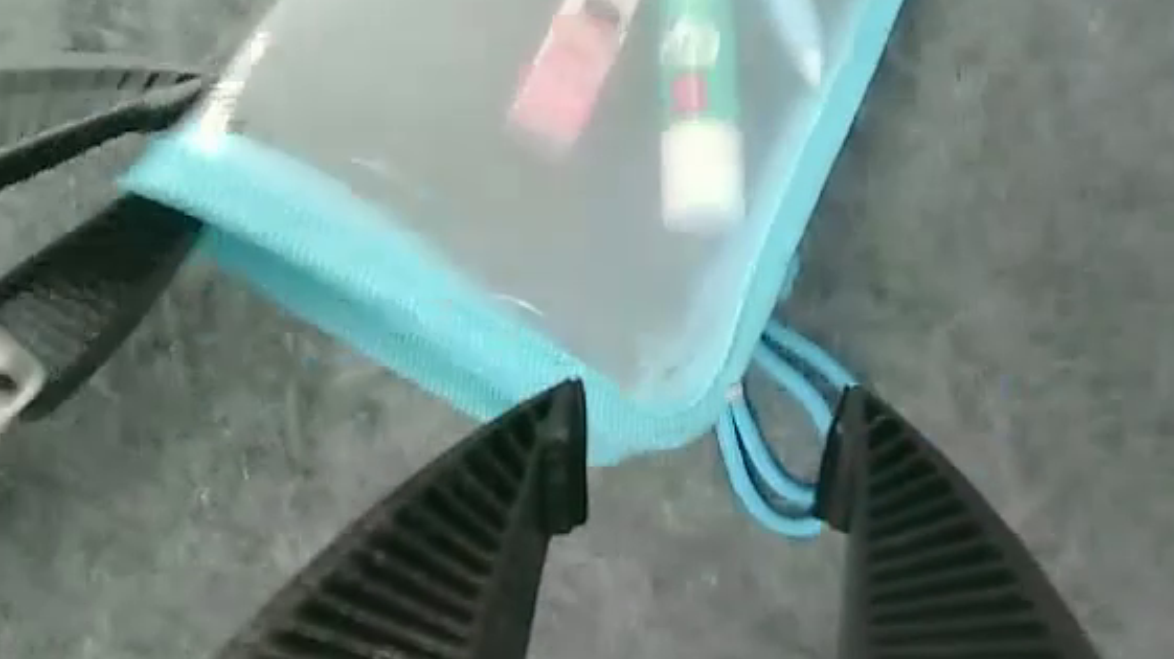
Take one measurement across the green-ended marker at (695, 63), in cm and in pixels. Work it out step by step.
Actual size ≈ 2.1 cm
Edge pixels: (660, 64), (736, 62)
Size in the image = √((736 − 660)² + (64 − 62)²) = 76 px
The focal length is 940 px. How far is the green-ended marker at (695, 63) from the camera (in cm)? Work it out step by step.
Distance from the camera = focal length × actual size ÷ size in the image = 940 × 2.1 ÷ 76 = 26.0 cm
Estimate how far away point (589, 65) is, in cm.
25.9
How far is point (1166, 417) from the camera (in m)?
0.306
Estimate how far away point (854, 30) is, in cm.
27.3
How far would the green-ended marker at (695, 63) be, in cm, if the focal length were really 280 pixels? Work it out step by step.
Distance from the camera = focal length × actual size ÷ size in the image = 280 × 2.1 ÷ 76 = 7.7 cm
